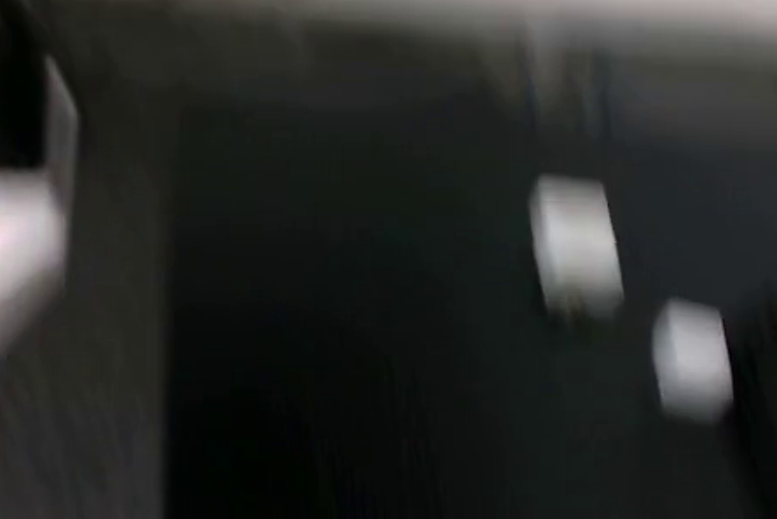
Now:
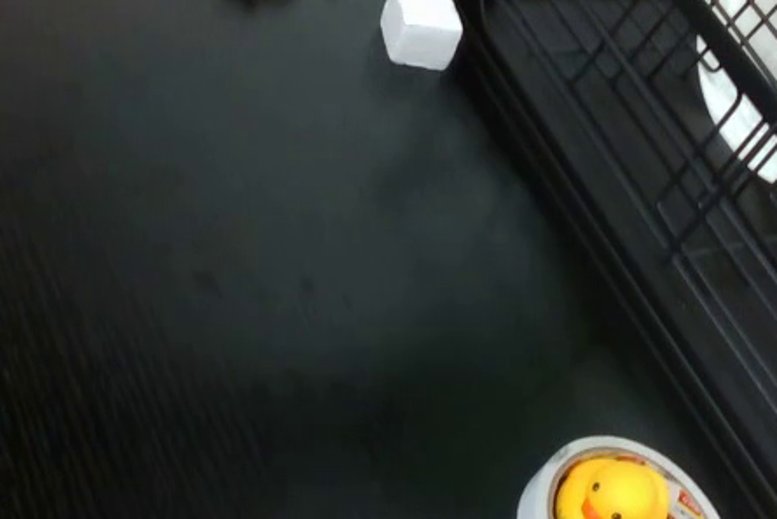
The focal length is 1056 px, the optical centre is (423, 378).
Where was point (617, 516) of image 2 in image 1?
out of view
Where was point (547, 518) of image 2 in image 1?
out of view
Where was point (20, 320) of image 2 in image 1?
out of view
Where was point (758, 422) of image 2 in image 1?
out of view
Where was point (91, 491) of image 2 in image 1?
out of view
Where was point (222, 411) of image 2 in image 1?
out of view
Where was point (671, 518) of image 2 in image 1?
out of view
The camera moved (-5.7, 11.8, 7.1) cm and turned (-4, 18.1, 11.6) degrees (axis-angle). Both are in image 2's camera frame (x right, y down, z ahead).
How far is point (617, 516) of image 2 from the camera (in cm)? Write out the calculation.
Match in image 1: out of view, so can't triangulate
Estimated depth ≈ 43.7 cm
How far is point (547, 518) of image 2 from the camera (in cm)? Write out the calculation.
Match in image 1: out of view, so can't triangulate
Estimated depth ≈ 43.6 cm
